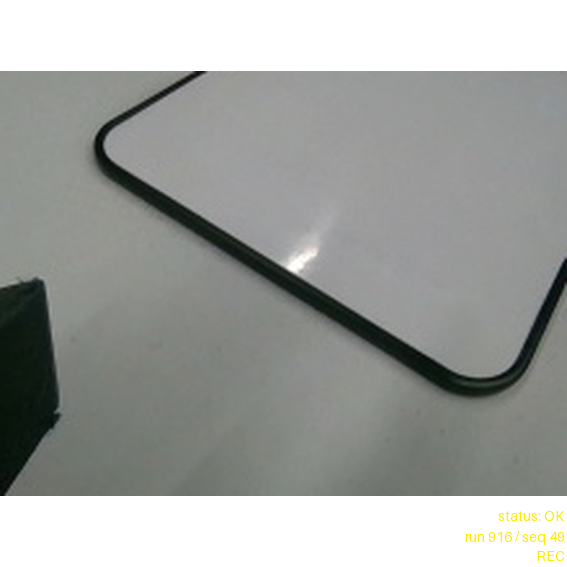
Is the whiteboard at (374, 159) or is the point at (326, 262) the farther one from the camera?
the whiteboard at (374, 159)
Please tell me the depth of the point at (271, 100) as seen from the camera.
roughly 9.1 in
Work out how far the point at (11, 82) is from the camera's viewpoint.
roughly 8.8 in
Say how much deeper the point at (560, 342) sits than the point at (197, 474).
roughly 1.4 in
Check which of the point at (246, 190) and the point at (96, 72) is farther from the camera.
the point at (96, 72)
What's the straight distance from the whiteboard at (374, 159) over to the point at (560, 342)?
roughly 3.6 in
